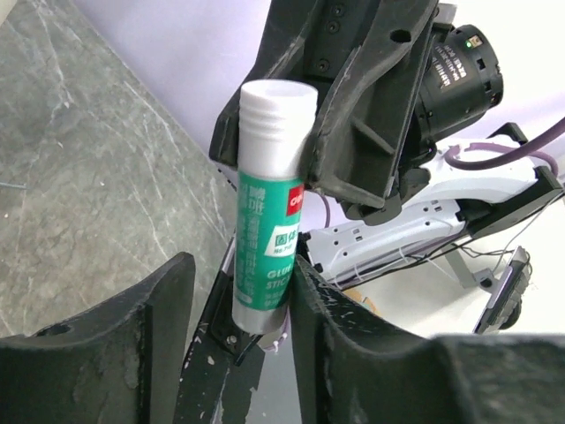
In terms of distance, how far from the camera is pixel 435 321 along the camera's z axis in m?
1.20

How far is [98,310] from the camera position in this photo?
86mm

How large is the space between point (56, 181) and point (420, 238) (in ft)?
1.48

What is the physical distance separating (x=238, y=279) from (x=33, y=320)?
30.5 cm

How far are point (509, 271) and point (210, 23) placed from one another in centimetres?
67.1

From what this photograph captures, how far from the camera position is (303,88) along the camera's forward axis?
0.10m

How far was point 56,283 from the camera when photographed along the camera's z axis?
0.36 meters

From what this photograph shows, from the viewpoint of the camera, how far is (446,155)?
1.207 ft

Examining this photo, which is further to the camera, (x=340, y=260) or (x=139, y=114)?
(x=139, y=114)

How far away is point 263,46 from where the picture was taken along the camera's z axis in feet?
0.45

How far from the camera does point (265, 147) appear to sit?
0.10 meters

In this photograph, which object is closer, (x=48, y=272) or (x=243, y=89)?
(x=243, y=89)

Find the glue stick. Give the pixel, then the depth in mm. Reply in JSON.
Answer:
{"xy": [270, 230], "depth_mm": 111}

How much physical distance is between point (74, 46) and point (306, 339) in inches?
24.95

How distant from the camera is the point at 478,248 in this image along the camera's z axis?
2.808 feet

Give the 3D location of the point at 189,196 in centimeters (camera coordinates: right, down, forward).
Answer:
(-15.5, -2.6, 62.2)

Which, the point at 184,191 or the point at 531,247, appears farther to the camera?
the point at 531,247

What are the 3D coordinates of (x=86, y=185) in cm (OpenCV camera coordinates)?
(-24.2, -3.2, 45.2)
